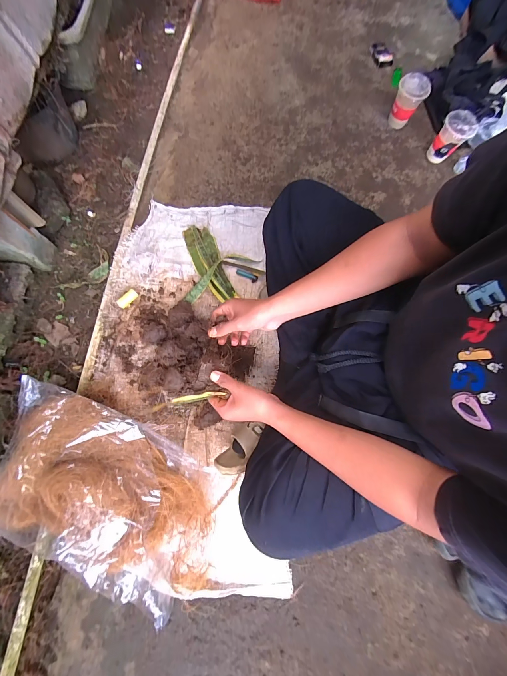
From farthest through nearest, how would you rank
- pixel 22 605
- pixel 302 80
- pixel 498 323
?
pixel 302 80 > pixel 22 605 > pixel 498 323

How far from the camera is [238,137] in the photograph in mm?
916

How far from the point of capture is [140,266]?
2.440 feet

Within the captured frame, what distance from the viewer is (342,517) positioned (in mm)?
401

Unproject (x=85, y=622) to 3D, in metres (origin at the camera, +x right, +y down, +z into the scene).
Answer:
(-0.336, 0.569, 0.563)

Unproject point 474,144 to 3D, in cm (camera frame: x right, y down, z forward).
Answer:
(69.4, -60.7, 88.9)

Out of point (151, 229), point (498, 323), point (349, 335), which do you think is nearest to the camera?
point (498, 323)

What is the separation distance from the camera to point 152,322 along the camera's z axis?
0.722 meters

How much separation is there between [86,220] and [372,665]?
1.248m

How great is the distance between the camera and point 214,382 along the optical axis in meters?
0.484

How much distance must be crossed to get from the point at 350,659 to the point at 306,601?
0.423 feet

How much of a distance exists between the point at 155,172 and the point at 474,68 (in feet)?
3.805

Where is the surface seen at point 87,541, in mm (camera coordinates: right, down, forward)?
(-281, 346, 477)

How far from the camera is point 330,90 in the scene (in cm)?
101.6

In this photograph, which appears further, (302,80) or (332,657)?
(302,80)

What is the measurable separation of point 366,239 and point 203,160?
71.3 centimetres

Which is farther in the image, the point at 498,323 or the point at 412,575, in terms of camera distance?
the point at 412,575

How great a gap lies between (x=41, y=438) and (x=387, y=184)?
1.128 m

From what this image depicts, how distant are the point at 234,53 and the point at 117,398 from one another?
127.4 cm

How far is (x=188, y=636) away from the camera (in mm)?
566

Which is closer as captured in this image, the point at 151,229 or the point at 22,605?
the point at 22,605

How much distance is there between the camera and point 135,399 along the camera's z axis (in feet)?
2.228

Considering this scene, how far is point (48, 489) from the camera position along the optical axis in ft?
1.657
